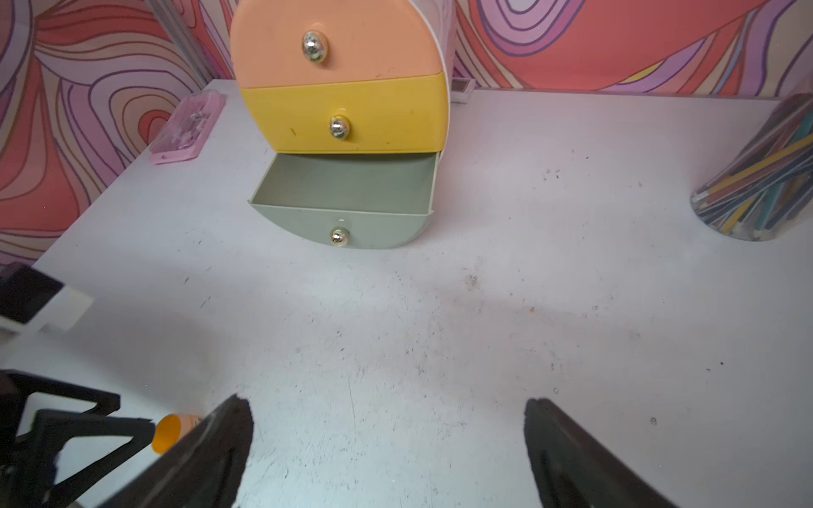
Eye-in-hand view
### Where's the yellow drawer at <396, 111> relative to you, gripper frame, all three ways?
Right 0.0 inches / up 3.1 inches / forward 11.0 inches.

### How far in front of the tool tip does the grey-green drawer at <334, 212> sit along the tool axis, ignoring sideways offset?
9.7 inches.

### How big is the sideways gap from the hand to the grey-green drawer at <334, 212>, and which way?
Left 2.7 inches.

